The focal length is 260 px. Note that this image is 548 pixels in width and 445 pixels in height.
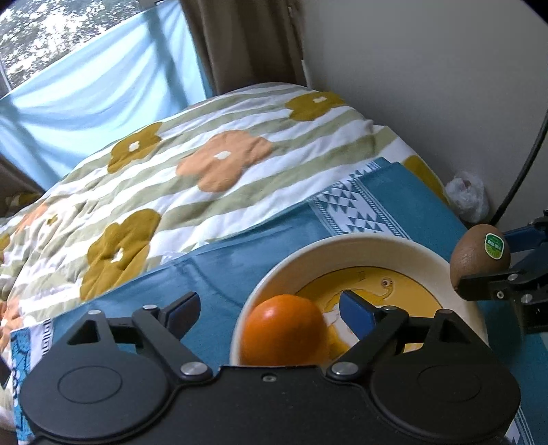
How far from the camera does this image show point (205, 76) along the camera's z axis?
1117 mm

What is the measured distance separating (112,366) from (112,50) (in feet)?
4.833

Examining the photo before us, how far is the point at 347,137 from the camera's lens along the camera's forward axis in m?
0.640

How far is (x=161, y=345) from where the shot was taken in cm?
7.2

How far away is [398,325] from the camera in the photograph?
8.4 centimetres

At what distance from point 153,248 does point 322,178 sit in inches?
16.61

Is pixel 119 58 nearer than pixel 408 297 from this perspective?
No

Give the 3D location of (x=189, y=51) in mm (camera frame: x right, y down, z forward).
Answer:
(-427, -994, 1045)

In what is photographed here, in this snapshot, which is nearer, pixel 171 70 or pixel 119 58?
pixel 119 58

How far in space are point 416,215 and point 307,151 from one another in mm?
465

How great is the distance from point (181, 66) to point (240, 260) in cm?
133.6

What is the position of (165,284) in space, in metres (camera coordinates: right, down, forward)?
(-0.113, 0.051, 0.258)

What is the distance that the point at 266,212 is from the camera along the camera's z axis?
0.564 m

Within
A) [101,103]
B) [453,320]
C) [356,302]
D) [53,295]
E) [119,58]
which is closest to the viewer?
[453,320]

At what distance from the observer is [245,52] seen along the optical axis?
1028 millimetres

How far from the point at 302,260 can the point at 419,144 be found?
0.807m

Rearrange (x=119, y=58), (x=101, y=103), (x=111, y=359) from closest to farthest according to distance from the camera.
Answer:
(x=111, y=359) → (x=119, y=58) → (x=101, y=103)

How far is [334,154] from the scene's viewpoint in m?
0.624

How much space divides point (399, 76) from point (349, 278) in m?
0.812

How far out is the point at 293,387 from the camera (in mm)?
56

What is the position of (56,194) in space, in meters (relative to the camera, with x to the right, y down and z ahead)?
(-0.918, -0.184, 0.804)

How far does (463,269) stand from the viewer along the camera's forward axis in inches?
5.40

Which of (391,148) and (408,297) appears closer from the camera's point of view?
(408,297)
